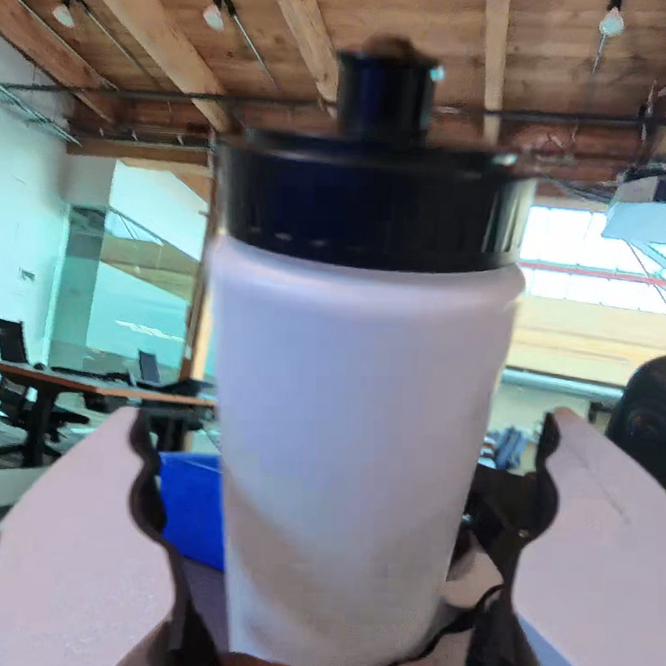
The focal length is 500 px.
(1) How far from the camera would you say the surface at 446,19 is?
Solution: 3.678m.
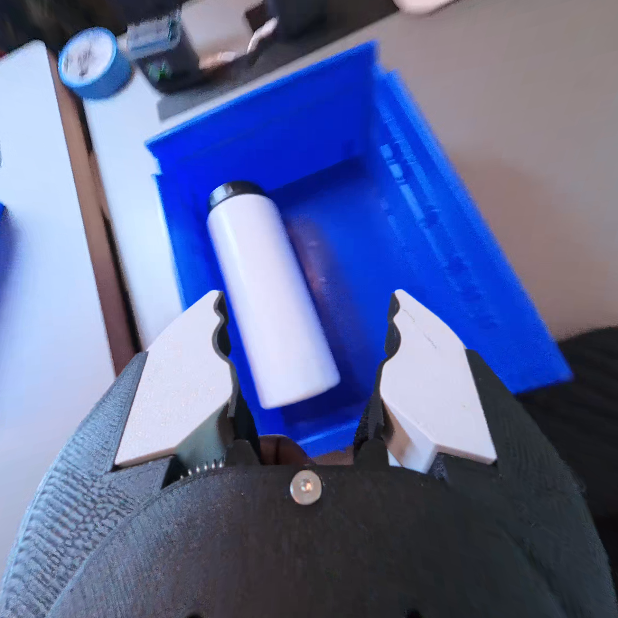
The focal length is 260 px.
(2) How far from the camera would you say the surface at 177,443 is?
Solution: 0.060m.
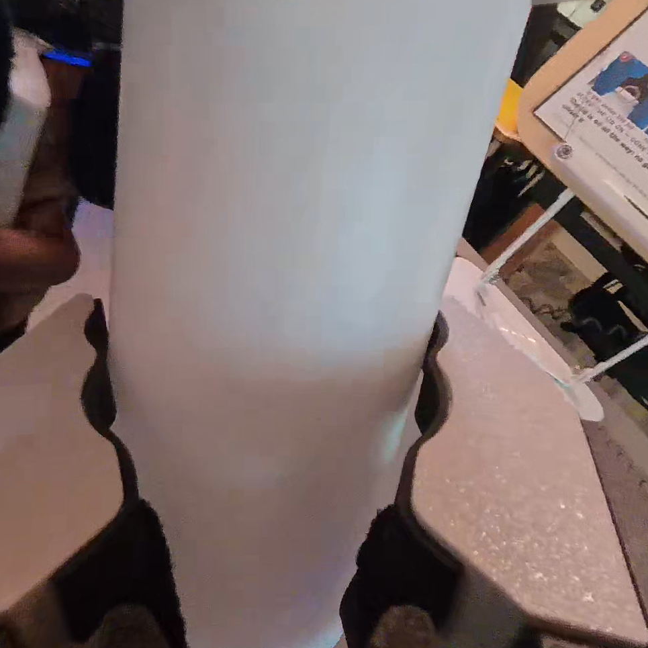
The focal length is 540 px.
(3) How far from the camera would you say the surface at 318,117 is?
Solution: 0.073m.
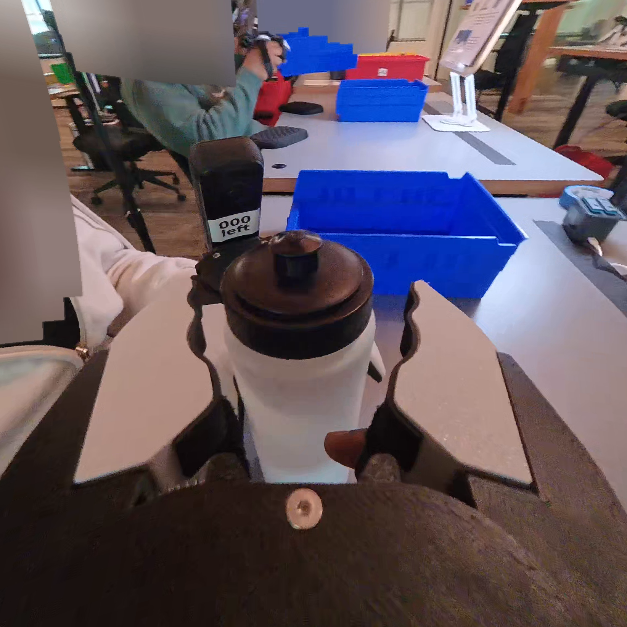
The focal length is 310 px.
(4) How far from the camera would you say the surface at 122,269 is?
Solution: 0.380m.
